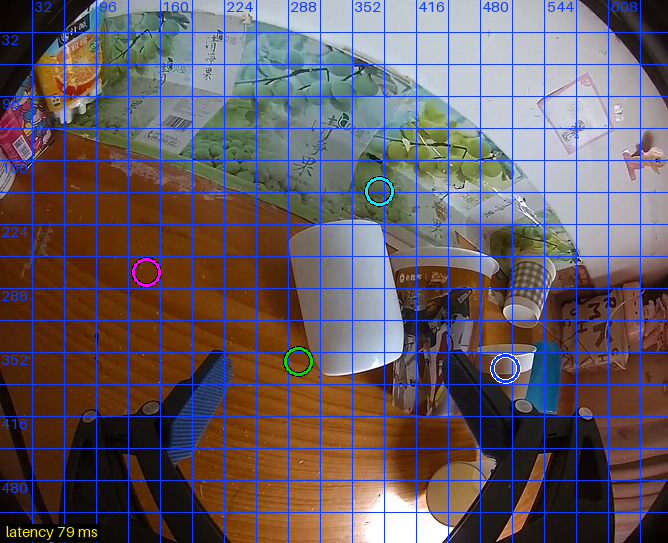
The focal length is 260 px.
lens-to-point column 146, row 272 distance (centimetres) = 14.6
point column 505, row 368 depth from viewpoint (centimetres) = 19.0
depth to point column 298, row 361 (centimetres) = 17.4
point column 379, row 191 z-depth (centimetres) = 24.4
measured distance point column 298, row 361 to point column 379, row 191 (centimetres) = 17.7
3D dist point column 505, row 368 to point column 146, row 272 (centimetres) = 30.8
